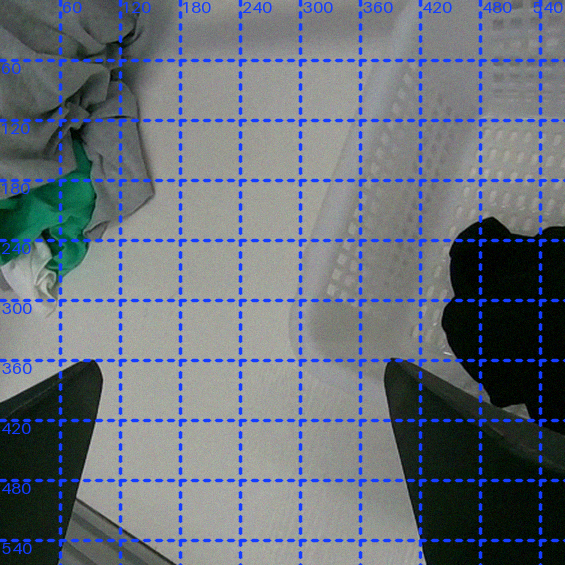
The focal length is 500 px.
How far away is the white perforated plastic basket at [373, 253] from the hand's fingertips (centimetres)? 21.2 centimetres
